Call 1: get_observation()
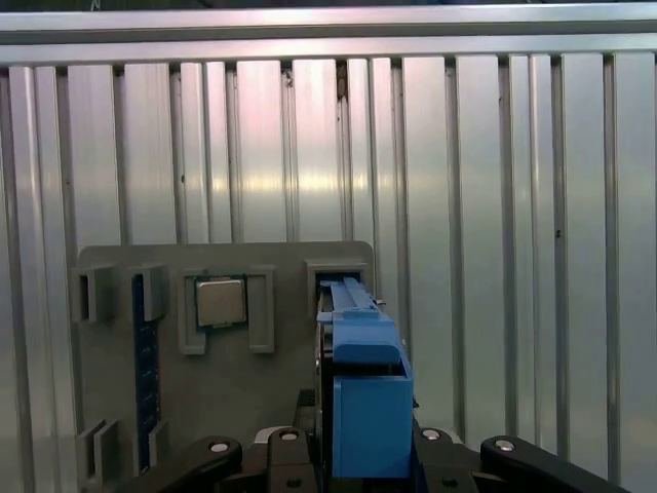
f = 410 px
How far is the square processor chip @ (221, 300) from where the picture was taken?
I'd estimate 279 millimetres.
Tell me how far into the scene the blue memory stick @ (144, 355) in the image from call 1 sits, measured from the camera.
The blue memory stick @ (144, 355) in the image from call 1 sits about 268 millimetres away.
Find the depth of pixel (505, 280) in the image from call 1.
305 millimetres from the camera.
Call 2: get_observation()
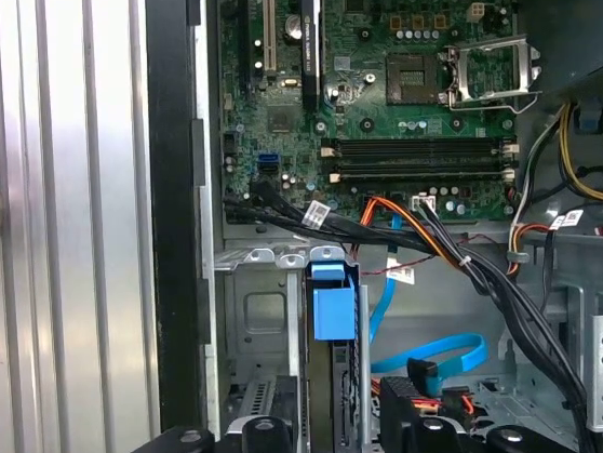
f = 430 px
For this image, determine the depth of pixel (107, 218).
Around 378 millimetres.
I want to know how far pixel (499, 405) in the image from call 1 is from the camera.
Close to 307 millimetres.
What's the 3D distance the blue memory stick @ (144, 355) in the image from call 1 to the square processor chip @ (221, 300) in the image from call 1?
Just about 61 millimetres.
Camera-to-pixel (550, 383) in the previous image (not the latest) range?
Roughly 308 millimetres from the viewpoint.
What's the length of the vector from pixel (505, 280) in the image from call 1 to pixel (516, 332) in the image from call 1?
Best guess: 40 millimetres.
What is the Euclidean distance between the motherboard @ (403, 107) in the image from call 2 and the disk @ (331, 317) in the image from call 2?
Straight line: 212 millimetres.
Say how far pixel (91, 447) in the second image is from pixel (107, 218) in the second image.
My estimate is 205 millimetres.
